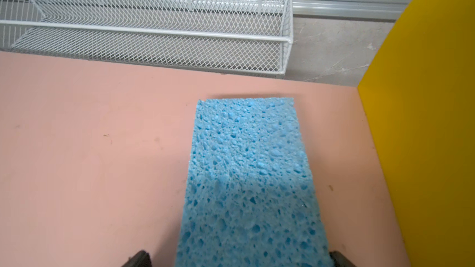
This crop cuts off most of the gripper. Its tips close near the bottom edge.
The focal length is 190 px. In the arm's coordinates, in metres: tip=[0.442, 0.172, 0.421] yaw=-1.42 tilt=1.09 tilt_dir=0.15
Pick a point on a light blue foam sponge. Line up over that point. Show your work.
Light blue foam sponge: at (252, 199)
Spot straight below the gripper: (237, 258)
Gap right in the picture ≈ 0.008 m
Gap up in the picture ≈ 0.023 m
Picture right, in the arm's axes = (cos(yaw), sin(yaw)) = (cos(-1.42), sin(-1.42)) = (0.150, -0.989)
Picture up, in the arm's axes = (-sin(yaw), cos(yaw)) = (0.989, 0.150)
Move = gap right · picture right + gap up · picture up = 0.008 · (0.150, -0.989) + 0.023 · (0.989, 0.150) = (0.024, -0.004) m
Target = tip + move = (0.442, 0.172) + (0.024, -0.004) = (0.466, 0.168) m
Distance to move = √(0.024² + (-0.004)²) = 0.024 m
Lined up before the move (within 0.02 m)? 0.024 ≥ 0.02, so no
